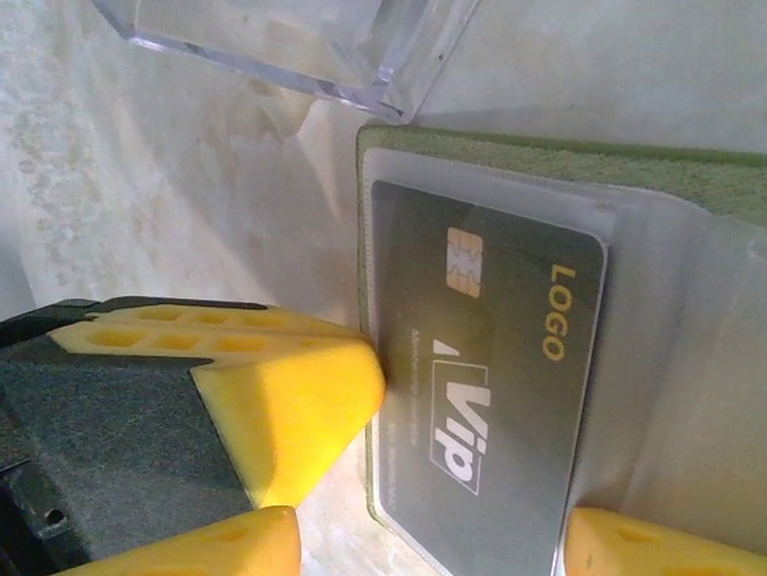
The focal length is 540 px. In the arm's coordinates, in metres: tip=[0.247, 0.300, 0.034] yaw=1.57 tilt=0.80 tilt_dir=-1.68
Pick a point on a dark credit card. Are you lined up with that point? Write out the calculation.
Dark credit card: at (488, 409)
Where the gripper would land if lowered vertically: (492, 495)
Offset right in the image ≈ -0.002 m
Offset up in the image ≈ 0.018 m
Image right, in the arm's axes = (cos(yaw), sin(yaw)) = (cos(1.57), sin(1.57)) = (0.001, 1.000)
Image up, in the arm's axes = (-sin(yaw), cos(yaw)) = (-1.000, 0.001)
Move = offset right × image right + offset up × image up = -0.002 × (0.001, 1.000) + 0.018 × (-1.000, 0.001) = (-0.018, -0.002) m
Target = tip + move = (0.247, 0.300) + (-0.018, -0.002) = (0.229, 0.298) m
Length of the move = √((-0.018)² + (-0.002)²) = 0.018 m
Lined up (within 0.02 m)? 0.018 < 0.02, so yes
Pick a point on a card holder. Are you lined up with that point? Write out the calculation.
Card holder: at (611, 160)
Where the gripper would land if lowered vertically: (492, 495)
Offset right in the image ≈ 0.013 m
Offset up in the image ≈ 0.062 m
Image right, in the arm's axes = (cos(yaw), sin(yaw)) = (cos(1.57), sin(1.57)) = (0.001, 1.000)
Image up, in the arm's axes = (-sin(yaw), cos(yaw)) = (-1.000, 0.001)
Move = offset right × image right + offset up × image up = 0.013 × (0.001, 1.000) + 0.062 × (-1.000, 0.001) = (-0.062, 0.013) m
Target = tip + move = (0.247, 0.300) + (-0.062, 0.013) = (0.185, 0.313) m
Length of the move = √((-0.062)² + 0.013²) = 0.063 m
Lined up (within 0.02 m)? 0.063 ≥ 0.02, so no
